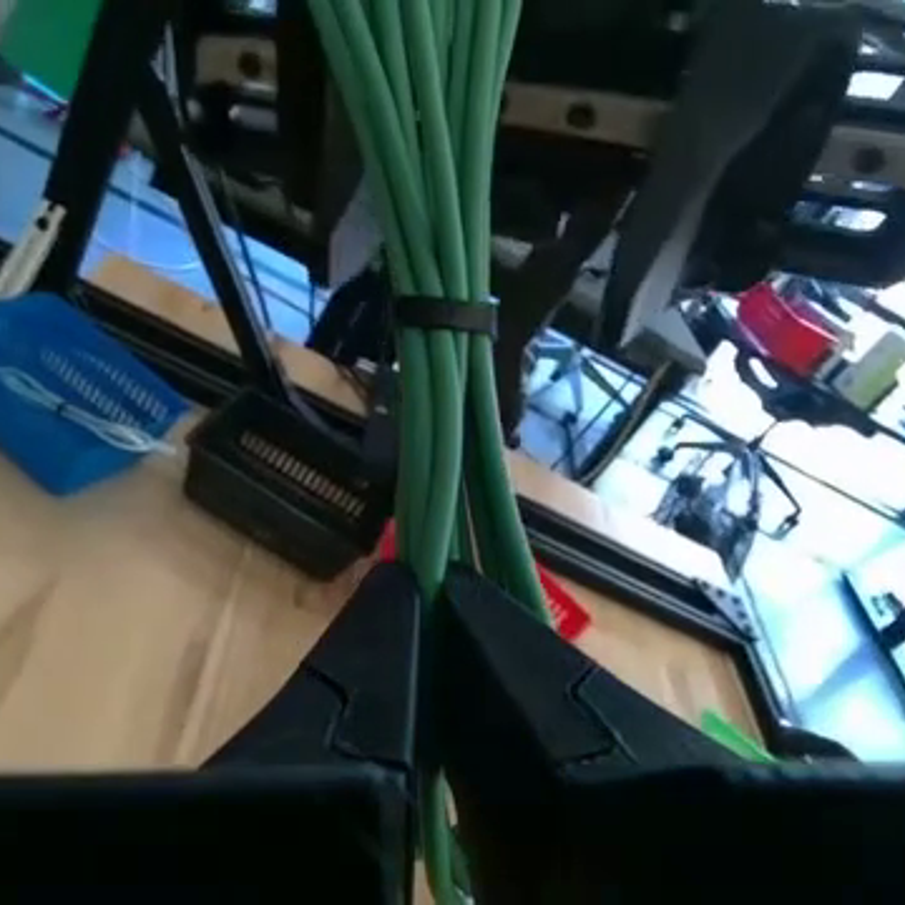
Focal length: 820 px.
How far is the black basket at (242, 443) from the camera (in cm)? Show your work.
Physical span ≈ 15.6 cm
Opposite edges: (199, 426), (376, 538)
Span in pixels = √((376 - 199)² + (538 - 426)²) = 209 px
Depth = focal length × physical span / span in pixels = 820 × 15.6 / 209 = 61.2 cm
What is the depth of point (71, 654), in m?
0.466
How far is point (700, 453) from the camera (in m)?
3.247
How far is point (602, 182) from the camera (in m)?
0.198
